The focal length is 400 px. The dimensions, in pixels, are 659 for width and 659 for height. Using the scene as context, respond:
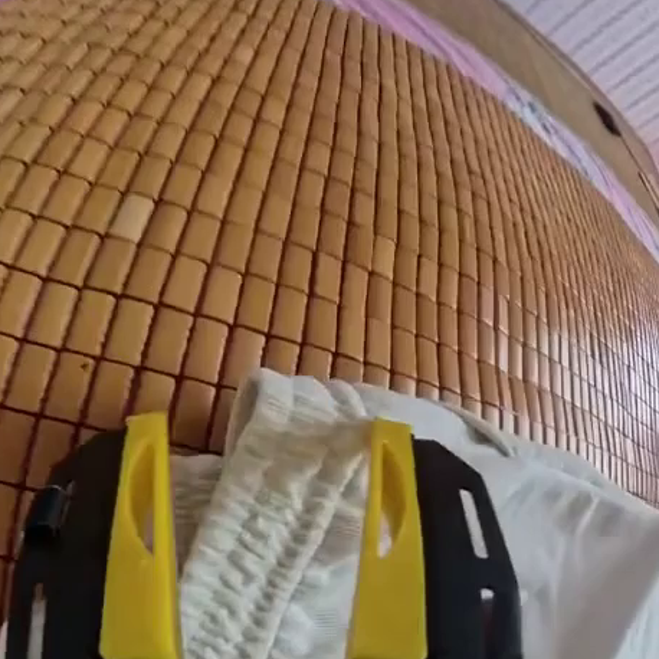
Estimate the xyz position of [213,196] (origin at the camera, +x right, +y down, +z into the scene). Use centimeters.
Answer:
(-8.4, -10.3, 29.5)

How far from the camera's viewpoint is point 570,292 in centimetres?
53.7

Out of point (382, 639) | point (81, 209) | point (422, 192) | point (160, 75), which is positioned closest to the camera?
point (382, 639)

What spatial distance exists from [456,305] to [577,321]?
0.884ft

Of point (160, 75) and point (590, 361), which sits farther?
point (590, 361)

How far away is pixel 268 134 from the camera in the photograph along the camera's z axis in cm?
34.9

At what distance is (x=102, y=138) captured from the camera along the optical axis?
0.269 m

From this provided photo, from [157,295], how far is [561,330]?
1.558 feet

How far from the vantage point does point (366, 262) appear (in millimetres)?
341

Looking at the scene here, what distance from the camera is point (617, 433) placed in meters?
0.509

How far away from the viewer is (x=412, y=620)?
0.060 metres

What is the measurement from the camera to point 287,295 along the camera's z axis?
0.291 meters

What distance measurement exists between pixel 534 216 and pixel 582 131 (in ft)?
2.342

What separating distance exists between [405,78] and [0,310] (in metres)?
0.562

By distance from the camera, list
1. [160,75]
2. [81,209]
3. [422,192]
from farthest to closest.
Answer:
[422,192] > [160,75] > [81,209]

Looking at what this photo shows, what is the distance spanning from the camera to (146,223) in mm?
261

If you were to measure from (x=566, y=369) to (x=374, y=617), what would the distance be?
494 mm

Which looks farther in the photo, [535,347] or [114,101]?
[535,347]

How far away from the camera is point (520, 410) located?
38.4cm

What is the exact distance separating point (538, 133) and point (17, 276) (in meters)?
0.886

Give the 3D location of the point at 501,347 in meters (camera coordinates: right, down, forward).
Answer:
(0.175, 0.013, 0.398)

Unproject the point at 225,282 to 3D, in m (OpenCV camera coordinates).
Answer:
(-0.070, -0.033, 0.271)

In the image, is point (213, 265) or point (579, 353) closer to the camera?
point (213, 265)
